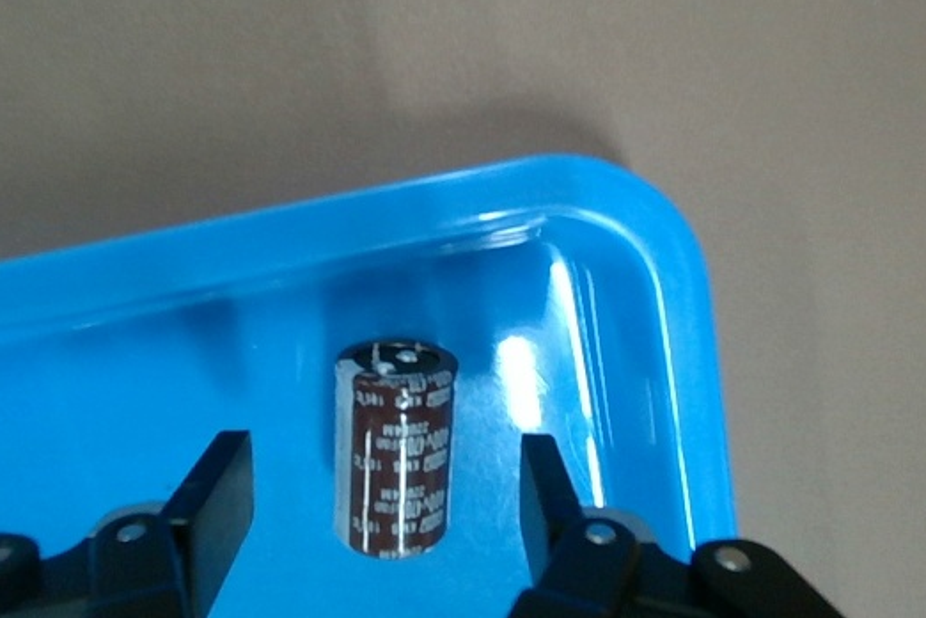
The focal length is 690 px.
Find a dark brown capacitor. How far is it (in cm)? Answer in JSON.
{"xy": [400, 450], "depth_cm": 16.1}
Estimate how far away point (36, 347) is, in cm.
18.0
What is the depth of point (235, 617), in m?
0.20
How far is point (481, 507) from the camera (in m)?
0.20
